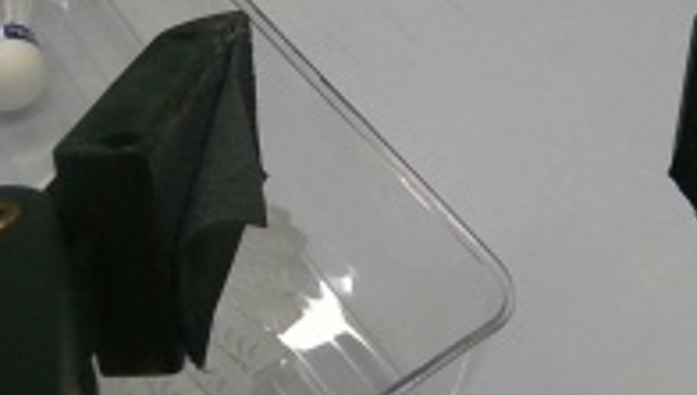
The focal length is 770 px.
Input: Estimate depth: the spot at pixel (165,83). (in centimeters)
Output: 8.8
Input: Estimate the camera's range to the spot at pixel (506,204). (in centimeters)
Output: 26.7
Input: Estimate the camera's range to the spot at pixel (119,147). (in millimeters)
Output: 78
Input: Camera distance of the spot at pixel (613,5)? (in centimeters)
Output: 34.7
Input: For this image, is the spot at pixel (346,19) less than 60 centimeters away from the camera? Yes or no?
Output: yes
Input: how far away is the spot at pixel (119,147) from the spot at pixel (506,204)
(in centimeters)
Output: 20.5
